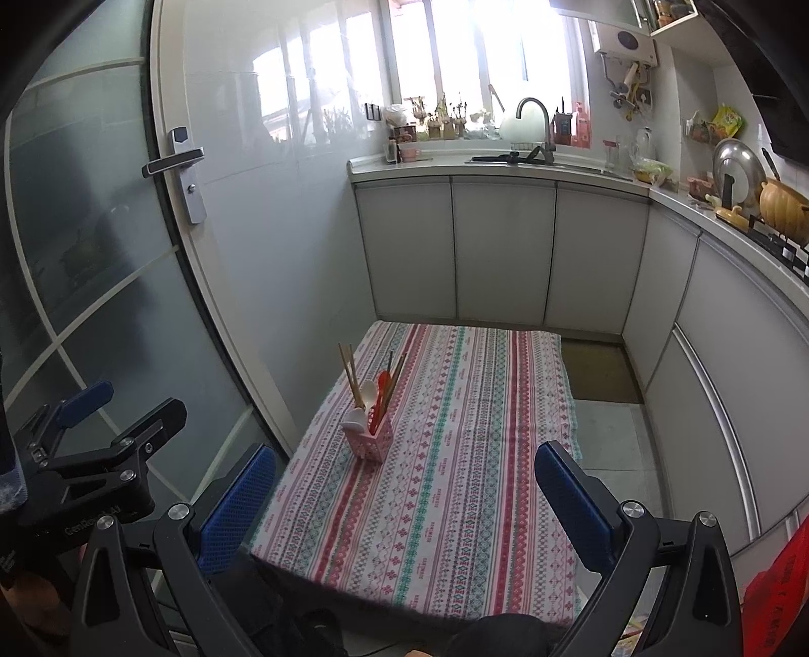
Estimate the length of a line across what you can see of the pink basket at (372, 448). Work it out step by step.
Physical size ≈ 9.1 cm
Edges: (351, 449), (392, 434)
Size in pixels = √((392 - 351)² + (449 - 434)²) = 44 px
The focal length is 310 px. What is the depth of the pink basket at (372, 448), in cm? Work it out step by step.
Distance = focal length × physical size / size in pixels = 310 × 9.1 / 44 = 64.1 cm
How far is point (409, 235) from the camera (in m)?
1.249
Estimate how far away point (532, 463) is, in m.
0.584
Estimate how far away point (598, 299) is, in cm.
116.8
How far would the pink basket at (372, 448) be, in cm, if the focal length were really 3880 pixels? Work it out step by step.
Distance = focal length × physical size / size in pixels = 3880 × 9.1 / 44 = 802.5 cm
